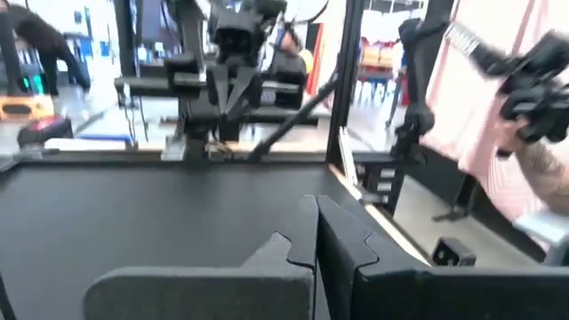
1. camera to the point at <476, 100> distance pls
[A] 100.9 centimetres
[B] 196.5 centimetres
B
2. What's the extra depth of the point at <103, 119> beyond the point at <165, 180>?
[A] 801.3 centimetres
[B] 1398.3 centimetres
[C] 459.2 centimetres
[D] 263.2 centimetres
D
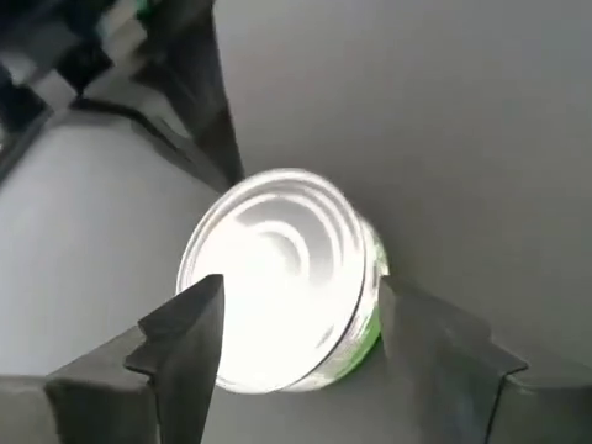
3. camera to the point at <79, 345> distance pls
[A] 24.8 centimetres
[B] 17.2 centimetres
A
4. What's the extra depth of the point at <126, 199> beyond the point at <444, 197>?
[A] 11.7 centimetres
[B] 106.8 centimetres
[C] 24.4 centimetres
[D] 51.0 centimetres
A
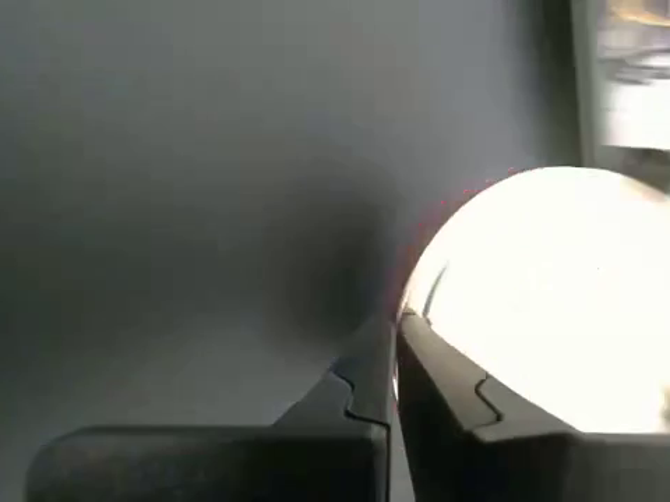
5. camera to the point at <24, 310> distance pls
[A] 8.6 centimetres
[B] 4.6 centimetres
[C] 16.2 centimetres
A
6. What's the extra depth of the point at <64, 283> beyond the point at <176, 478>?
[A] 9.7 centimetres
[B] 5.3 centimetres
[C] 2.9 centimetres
B
